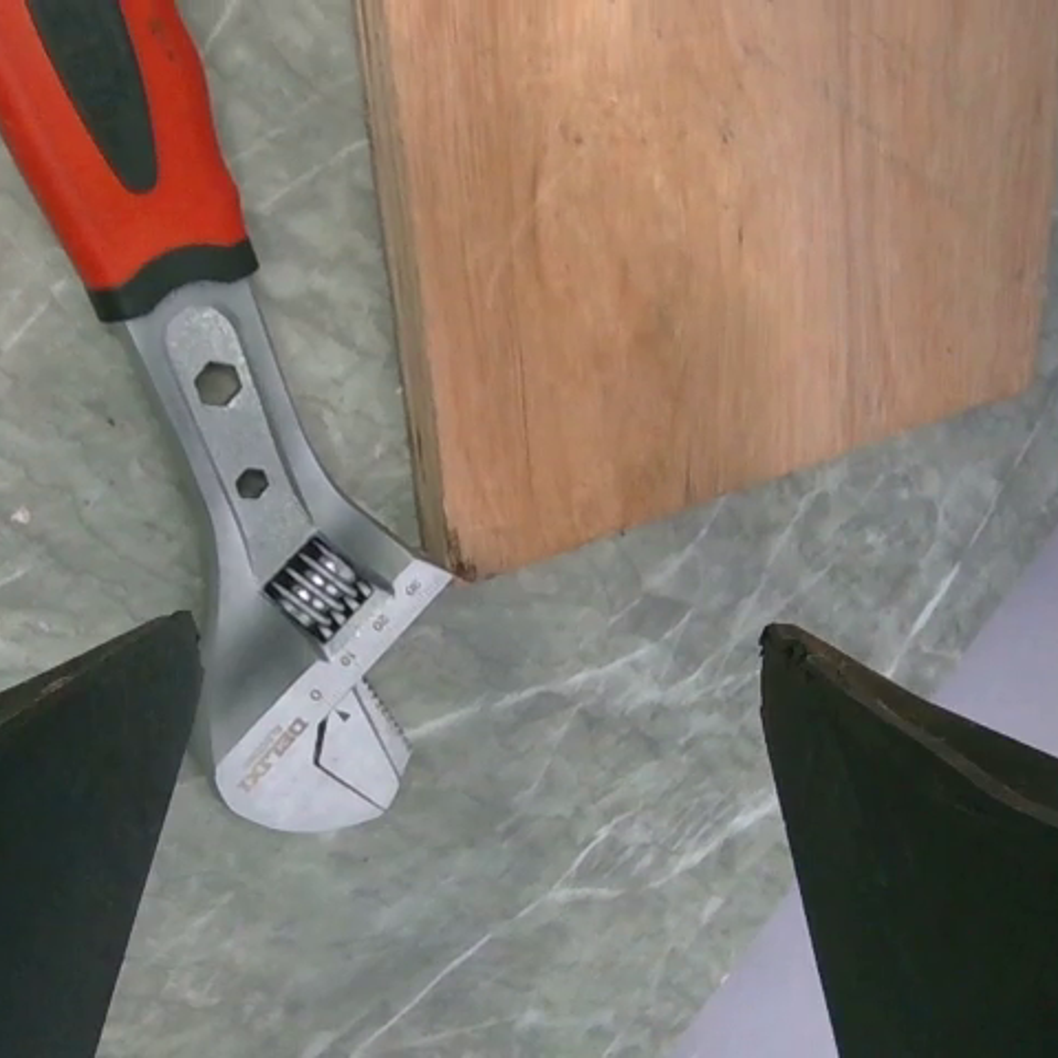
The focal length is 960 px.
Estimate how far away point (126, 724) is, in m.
0.124
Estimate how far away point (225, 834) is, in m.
0.217
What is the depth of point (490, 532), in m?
0.217
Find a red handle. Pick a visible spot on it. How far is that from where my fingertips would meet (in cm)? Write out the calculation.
Where the fingertips would meet: pixel (471, 644), depth ≈ 14.9 cm
Red handle: pixel (84, 67), depth ≈ 14.6 cm
Ahead = object depth − fingertip depth = 14.6 − 14.9 = -0.3 cm
Right of the fingertips ≈ -5.9 cm
Down from the fingertips ≈ -8.9 cm
Total distance = √(ahead² + right² + down²) = √((-0.3)² + (-5.9)² + (-8.9)²) = 10.7 cm
